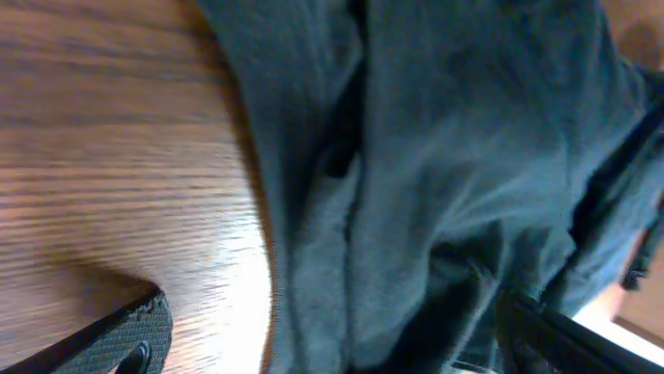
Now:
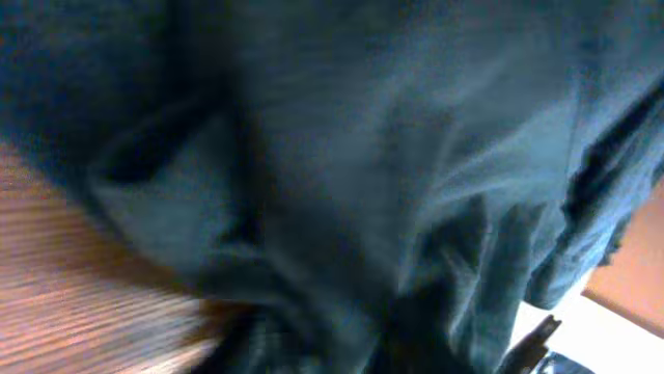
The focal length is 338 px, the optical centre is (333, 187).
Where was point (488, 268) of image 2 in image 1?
[502, 278]
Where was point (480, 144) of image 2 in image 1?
[490, 186]
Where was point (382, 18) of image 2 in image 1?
[426, 121]
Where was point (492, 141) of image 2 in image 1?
[498, 183]
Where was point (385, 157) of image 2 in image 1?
[426, 198]
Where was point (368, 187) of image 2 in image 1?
[416, 217]
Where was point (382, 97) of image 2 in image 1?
[425, 163]
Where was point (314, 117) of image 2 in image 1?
[388, 178]
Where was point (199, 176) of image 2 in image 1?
[331, 212]
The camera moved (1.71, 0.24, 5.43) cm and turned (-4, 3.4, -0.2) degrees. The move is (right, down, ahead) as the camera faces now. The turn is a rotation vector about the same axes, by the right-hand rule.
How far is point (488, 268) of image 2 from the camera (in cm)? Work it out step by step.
Same point in image 1: (502, 278)
Lens distortion: small
Corrected for the turn = (502, 278) rotated by (4, -3.4, 0.2) degrees = (475, 252)
Disparity in y = 252 - 268 = -16 px
Pixels from centre = 252 - 187 = 65 px
Depth = (focal length × move down - pixels from centre × move ahead) / disparity = (338 × 0.24 - 65 × 5.43) / (-16) = (81.12 - 352.95) / (-16) = -271.83 / (-16) = 17.0 cm
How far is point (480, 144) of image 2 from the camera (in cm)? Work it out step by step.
Same point in image 1: (490, 186)
Lens distortion: small
Corrected for the turn = (490, 186) rotated by (4, -3.4, 0.2) degrees = (467, 163)
Disparity in y = 163 - 144 = 19 px
Pixels from centre = 163 - 187 = -24 px
Depth = (focal length × move down - pixels from centre × move ahead) / disparity = (338 × 0.24 - (-24) × 5.43) / 19 = (81.12 - (-130.32)) / 19 = 211.44 / 19 = 11.1 cm
